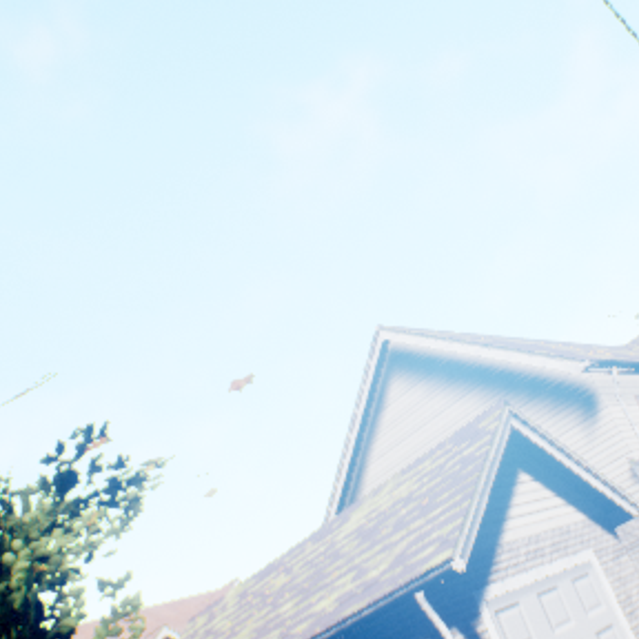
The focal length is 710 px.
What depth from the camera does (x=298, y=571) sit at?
1454cm

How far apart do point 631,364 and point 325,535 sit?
8497 millimetres

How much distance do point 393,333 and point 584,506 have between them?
882cm

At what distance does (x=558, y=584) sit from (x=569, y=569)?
1.73ft

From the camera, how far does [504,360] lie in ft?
58.9

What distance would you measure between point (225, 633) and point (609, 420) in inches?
376

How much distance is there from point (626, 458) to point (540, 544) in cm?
484

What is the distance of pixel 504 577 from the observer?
10.4m

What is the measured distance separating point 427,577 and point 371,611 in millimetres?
1228

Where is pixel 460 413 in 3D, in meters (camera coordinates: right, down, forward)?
(3.95, 2.63, 18.98)

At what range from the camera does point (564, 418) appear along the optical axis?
16.4 m

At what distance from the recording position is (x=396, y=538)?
11380 millimetres

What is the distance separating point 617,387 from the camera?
16.0 m

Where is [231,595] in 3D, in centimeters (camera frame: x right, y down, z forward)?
(-188, 661, 1759)

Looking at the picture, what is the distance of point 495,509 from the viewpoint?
36.8 ft

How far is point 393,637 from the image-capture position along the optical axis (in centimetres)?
1022

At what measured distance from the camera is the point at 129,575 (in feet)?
12.6

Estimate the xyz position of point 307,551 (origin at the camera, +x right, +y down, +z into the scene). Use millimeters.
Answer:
(-111, 4878, 15118)
